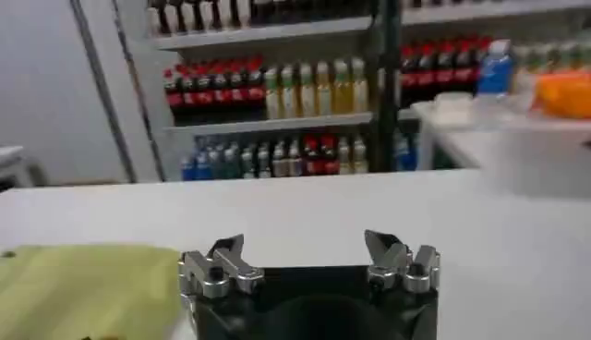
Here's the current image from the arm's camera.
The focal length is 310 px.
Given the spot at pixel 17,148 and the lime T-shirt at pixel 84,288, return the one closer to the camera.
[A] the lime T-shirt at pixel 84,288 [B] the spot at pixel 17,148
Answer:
A
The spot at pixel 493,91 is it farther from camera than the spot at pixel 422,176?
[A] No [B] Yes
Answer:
B
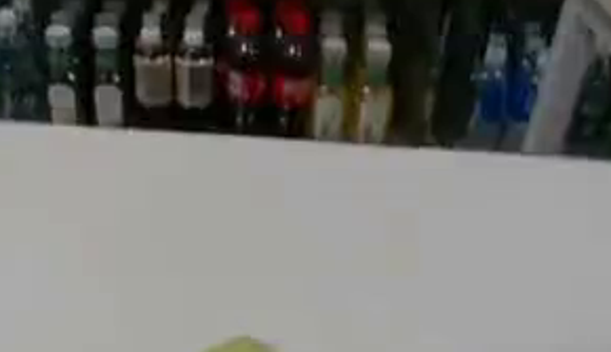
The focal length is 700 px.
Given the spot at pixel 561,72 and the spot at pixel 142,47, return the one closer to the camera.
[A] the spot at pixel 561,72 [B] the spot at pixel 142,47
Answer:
A
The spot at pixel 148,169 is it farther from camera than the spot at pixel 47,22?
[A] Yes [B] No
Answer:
B
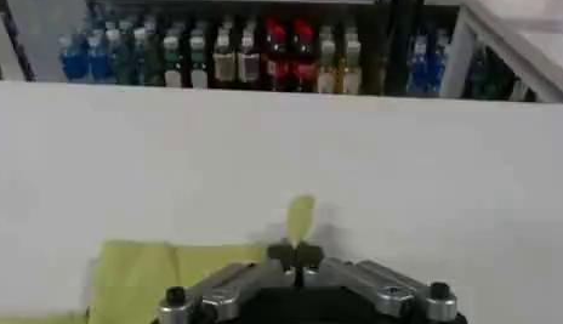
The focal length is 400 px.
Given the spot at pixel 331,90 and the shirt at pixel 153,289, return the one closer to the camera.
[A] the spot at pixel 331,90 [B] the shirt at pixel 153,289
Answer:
B
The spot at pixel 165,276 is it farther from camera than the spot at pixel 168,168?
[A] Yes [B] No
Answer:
B
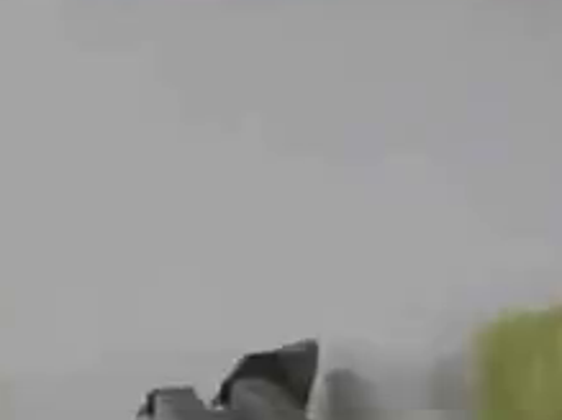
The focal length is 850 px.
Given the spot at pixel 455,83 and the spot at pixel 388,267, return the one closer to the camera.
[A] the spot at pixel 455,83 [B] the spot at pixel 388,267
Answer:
B
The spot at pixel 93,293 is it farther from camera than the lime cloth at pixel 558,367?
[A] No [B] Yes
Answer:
B
